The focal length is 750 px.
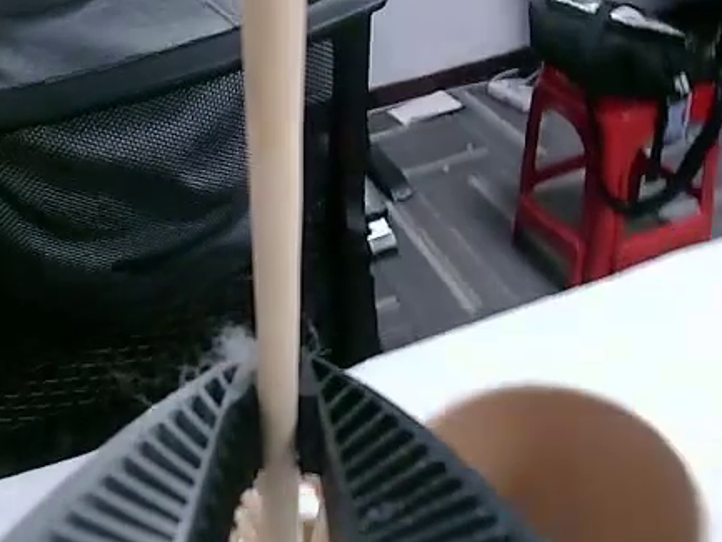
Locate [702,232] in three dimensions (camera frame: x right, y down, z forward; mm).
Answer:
(732, -84, 1675)

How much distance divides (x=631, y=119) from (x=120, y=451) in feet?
4.902

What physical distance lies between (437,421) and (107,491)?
0.492 feet

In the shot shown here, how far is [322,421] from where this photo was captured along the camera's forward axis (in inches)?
4.38

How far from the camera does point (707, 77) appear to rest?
1.451 metres

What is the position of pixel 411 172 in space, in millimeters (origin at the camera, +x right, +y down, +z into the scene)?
(142, -281, 2144)

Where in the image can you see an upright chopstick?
(275,79)

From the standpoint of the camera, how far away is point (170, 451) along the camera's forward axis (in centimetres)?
10.2

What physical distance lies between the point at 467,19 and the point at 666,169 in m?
1.044

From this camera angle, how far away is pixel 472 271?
1772mm

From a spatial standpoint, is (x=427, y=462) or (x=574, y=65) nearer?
(x=427, y=462)

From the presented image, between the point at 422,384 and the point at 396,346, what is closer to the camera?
the point at 422,384

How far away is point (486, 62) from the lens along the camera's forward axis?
2532 mm

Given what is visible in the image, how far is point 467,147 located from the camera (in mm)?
2227

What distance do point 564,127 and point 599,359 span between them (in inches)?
67.28

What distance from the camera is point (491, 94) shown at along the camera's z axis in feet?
8.115

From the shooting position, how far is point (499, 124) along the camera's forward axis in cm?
231.0

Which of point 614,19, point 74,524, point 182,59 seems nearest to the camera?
point 74,524
